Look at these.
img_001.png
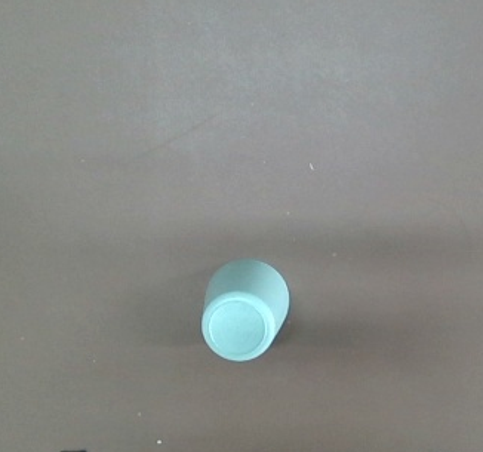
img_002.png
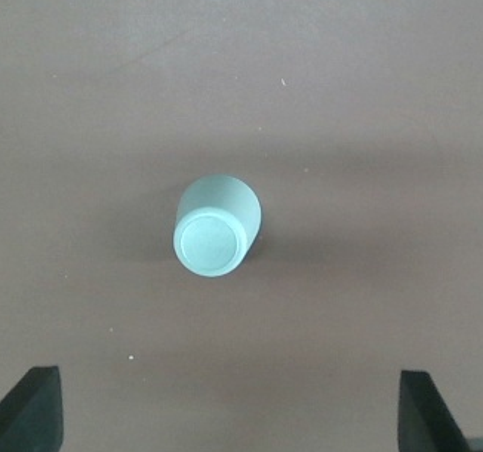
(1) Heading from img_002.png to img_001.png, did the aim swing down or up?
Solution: up
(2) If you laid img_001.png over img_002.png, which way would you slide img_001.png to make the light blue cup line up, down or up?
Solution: up
